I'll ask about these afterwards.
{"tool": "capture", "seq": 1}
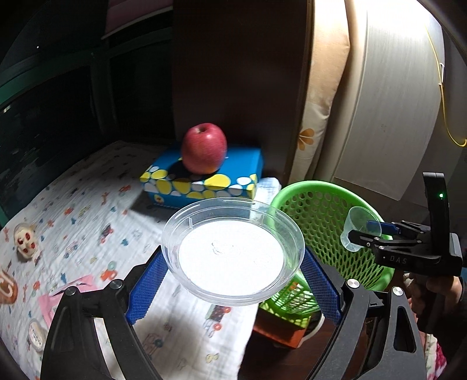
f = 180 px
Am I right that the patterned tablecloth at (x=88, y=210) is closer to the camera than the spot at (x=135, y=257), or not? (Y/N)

N

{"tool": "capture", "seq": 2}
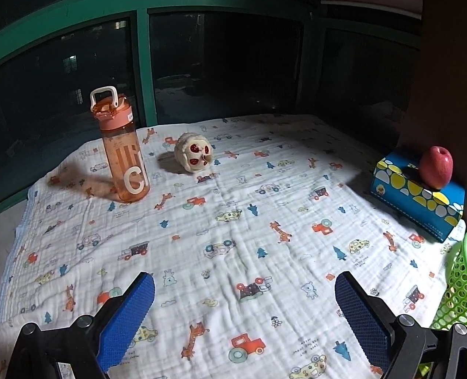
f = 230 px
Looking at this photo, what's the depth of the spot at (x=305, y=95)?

~84.8 cm

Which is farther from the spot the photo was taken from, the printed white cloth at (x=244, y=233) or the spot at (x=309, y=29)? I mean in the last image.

The spot at (x=309, y=29)

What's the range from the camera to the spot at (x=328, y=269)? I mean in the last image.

~30.6 cm

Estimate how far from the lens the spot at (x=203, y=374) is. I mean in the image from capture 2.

~19.0 cm

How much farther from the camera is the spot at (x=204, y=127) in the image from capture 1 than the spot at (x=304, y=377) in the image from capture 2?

11.0 cm

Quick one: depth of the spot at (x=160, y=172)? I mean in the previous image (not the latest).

~33.1 cm

